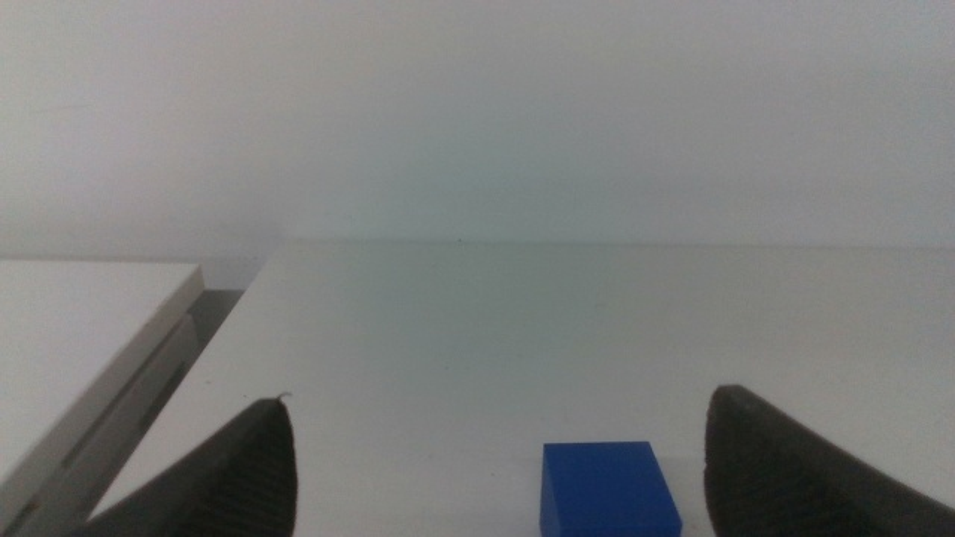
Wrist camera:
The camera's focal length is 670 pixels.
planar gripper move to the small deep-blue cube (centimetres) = right 5.1 and down 12.1
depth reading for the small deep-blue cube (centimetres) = 28.9
